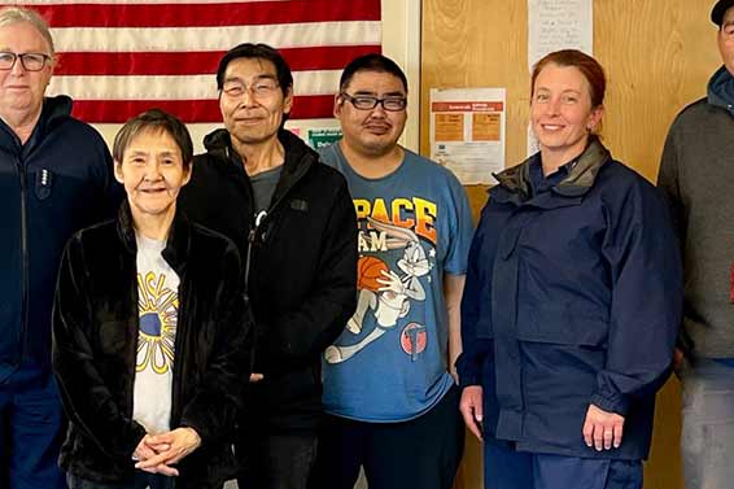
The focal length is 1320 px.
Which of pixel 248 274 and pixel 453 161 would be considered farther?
pixel 453 161

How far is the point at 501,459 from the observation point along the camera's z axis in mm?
3605

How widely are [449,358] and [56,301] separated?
126 cm

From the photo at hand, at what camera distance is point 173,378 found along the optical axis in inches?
119

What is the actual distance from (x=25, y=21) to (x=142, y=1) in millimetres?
1065

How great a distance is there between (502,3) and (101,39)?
4.20 feet

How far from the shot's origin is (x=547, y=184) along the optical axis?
3.47 meters

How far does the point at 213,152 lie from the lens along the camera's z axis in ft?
11.3

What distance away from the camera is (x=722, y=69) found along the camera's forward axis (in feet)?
11.8

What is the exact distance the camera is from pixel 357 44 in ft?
14.1

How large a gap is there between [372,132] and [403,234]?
0.96 ft

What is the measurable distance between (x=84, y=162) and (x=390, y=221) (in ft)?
2.95

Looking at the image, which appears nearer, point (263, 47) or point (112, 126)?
point (263, 47)

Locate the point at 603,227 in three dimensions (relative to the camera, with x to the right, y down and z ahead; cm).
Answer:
(58, -4, 340)

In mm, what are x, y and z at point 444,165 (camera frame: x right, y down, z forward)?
(241, -251, 4312)

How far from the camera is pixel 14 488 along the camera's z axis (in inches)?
128

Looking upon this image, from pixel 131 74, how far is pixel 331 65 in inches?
25.3

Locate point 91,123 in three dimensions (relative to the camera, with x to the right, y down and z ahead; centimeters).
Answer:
(-89, -39, 422)

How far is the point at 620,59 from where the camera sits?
4368 mm

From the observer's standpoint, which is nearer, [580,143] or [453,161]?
[580,143]

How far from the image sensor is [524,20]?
14.3 feet
